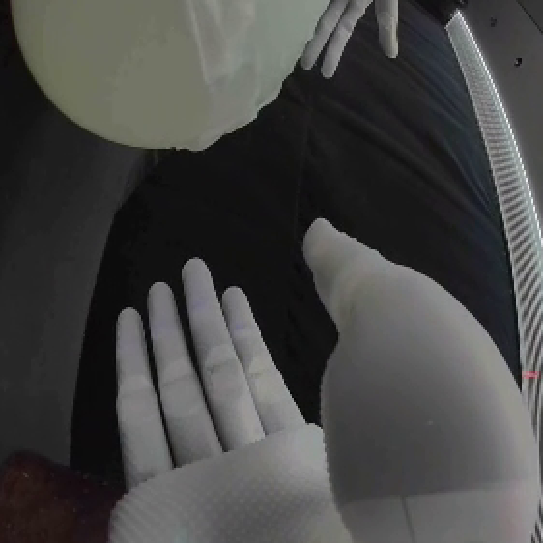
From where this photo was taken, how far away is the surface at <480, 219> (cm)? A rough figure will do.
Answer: That's 105cm.
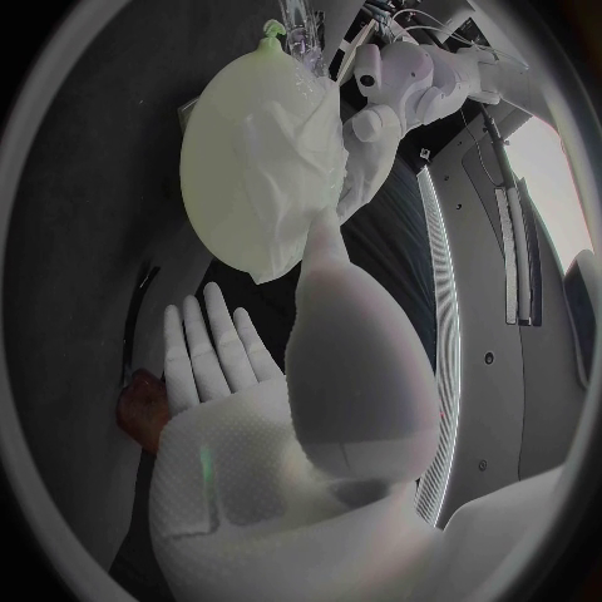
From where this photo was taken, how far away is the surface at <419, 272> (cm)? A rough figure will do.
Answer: That's 126cm.
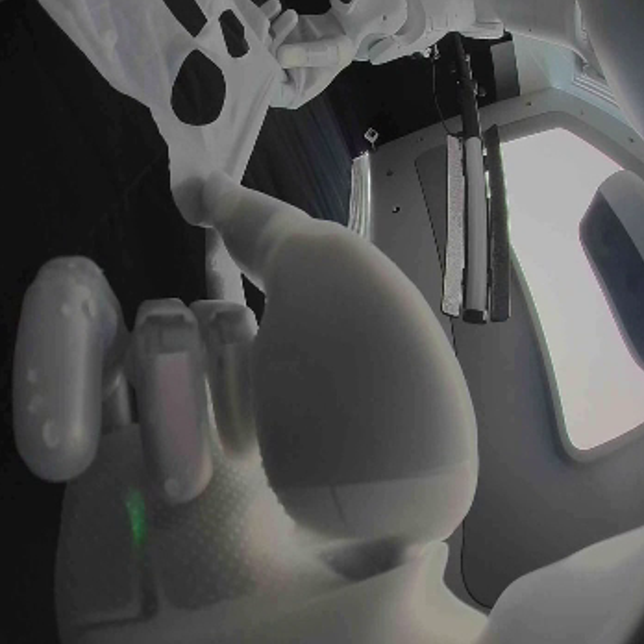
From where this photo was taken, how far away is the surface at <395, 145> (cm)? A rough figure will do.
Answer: That's 245cm.
